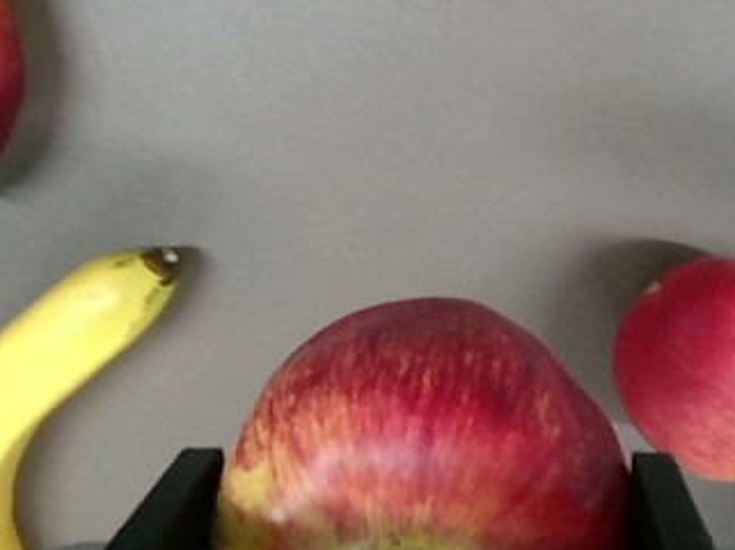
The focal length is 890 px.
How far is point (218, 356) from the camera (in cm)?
37.4
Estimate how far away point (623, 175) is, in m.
0.355
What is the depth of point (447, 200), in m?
0.359
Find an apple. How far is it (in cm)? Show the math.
Location: (420, 519)
Edge pixels: (218, 508), (626, 508)
Apparent size = 626 − 218 = 408 px
Real size ≈ 6.3 cm
Distance = focal length × real size / apparent size = 890 × 6.3 / 408 = 13.7 cm
